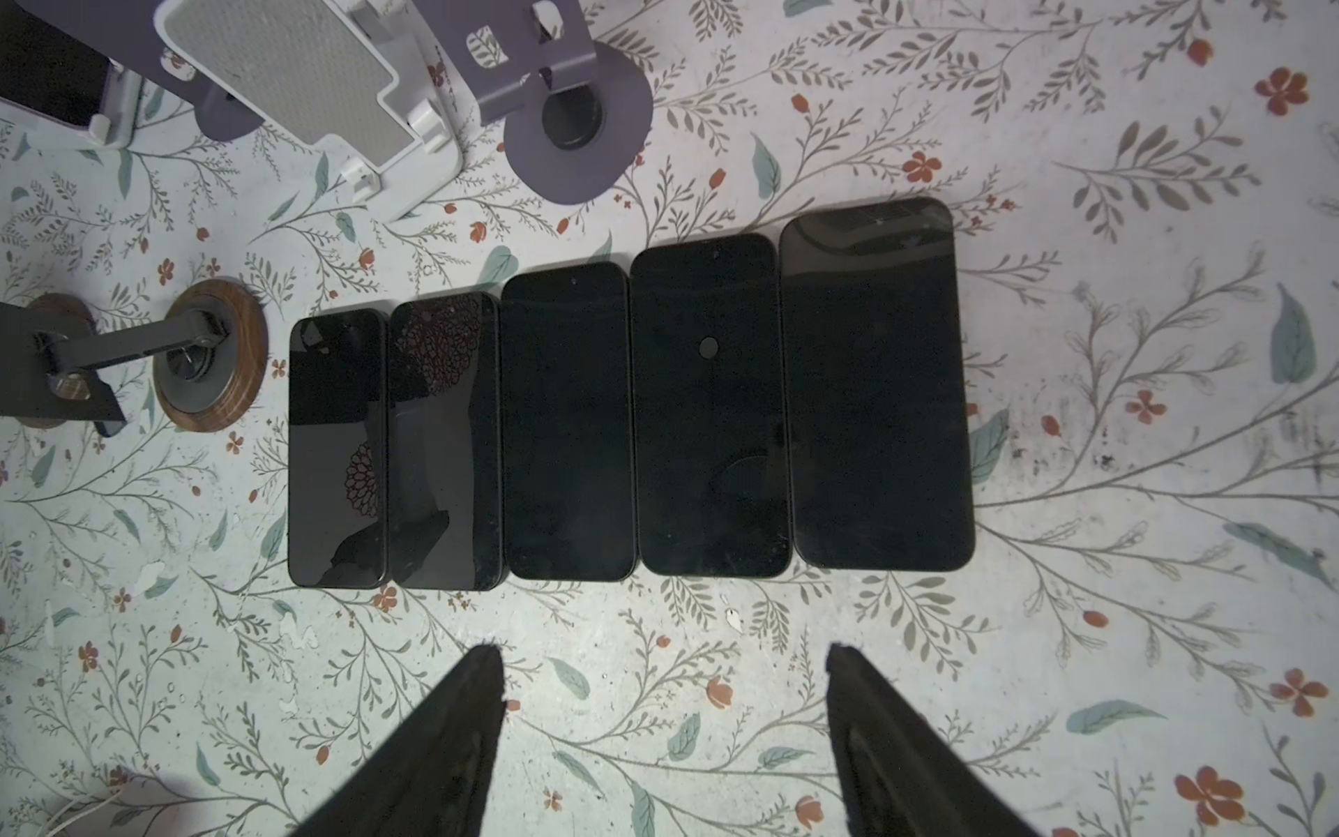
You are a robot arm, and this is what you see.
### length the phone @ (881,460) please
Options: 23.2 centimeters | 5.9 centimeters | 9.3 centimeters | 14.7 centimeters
14.7 centimeters

